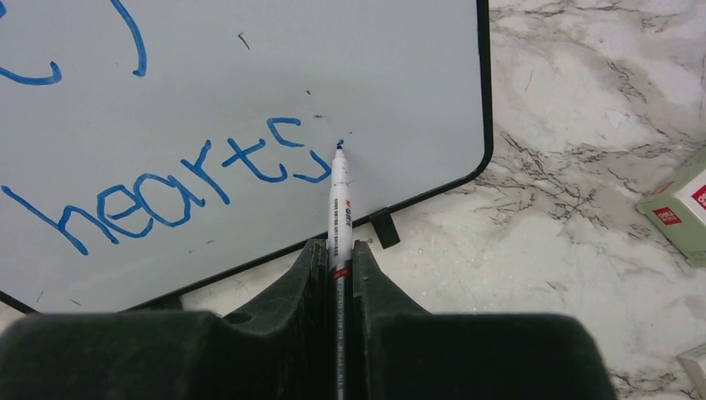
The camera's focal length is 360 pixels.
### Which is the far one, the point at (678, 147) or the point at (318, 217)?
point at (678, 147)

### What's the distance from my viewpoint to the point at (490, 107) in inches?
8

### From the camera's point of view, is the point at (529, 110) more than 20 inches away? Write 1 for yes and 0 for no.
0

### Depth of the point at (53, 121) from the viewer in inches?
6

### What's the z-distance of the point at (282, 233) from the camera in inches?
9

### Along the viewing direction, how far away is the point at (434, 204) in inches?
10

### How far apart are the point at (318, 217) and the point at (434, 204) in real space, point to point in inches?
4

### Kindly provide the distance between the point at (282, 233) and the point at (53, 121). Report lengths in inches.
5

